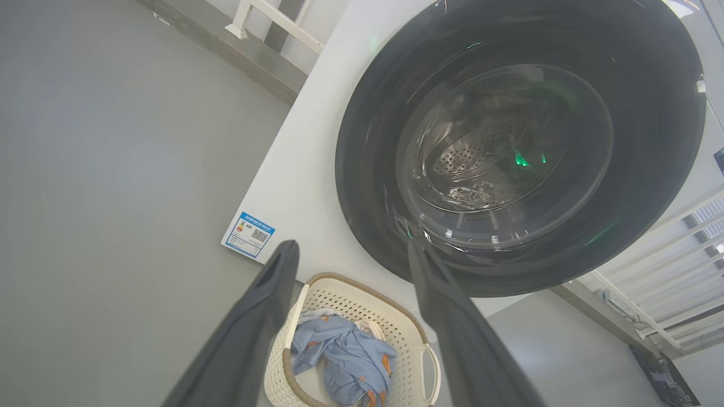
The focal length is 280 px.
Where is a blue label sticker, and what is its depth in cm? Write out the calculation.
Pixel: (250, 235)
Edge pixels: (234, 227), (265, 245)
Size in the image = √((265 − 234)² + (245 − 227)²) = 36 px
Physical size ≈ 6.2 cm
Depth = focal length × physical size ÷ size in the image = 280 × 6.2 ÷ 36 = 48.2 cm
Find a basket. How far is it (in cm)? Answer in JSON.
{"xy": [330, 291], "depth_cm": 53.2}
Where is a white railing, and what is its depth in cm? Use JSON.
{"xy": [290, 26], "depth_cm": 85.0}
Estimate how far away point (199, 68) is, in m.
0.872
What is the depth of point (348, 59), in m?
0.333
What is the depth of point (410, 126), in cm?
37.4
